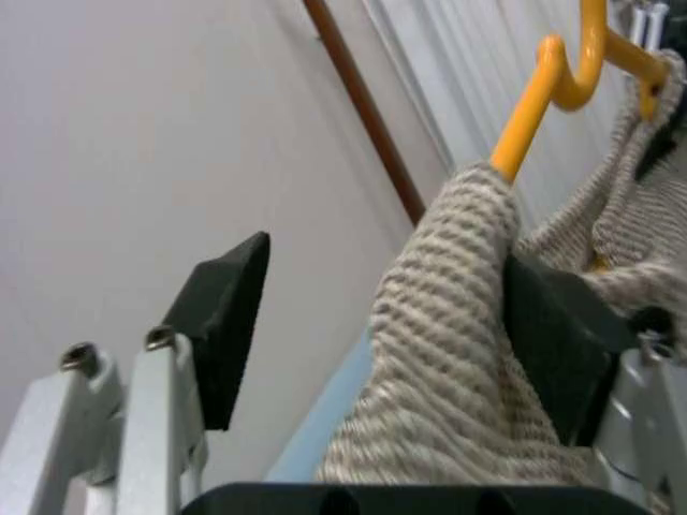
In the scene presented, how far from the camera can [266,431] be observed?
689 mm

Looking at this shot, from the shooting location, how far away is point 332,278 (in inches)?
34.25

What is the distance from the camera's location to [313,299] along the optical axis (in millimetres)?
821

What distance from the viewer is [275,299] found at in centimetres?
75.7

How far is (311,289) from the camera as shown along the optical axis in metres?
0.82

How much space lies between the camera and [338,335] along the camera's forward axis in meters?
0.85

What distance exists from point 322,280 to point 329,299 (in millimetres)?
39

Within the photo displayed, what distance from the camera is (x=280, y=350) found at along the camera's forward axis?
0.74m

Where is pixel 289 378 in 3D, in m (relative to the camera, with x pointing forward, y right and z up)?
(0.741, -0.109, -0.189)

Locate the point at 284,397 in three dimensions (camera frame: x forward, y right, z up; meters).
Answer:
(0.727, -0.116, -0.216)

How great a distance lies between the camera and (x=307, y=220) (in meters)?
0.85

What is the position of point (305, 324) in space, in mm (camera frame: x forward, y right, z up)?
(793, -80, -110)

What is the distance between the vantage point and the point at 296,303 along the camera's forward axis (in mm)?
789
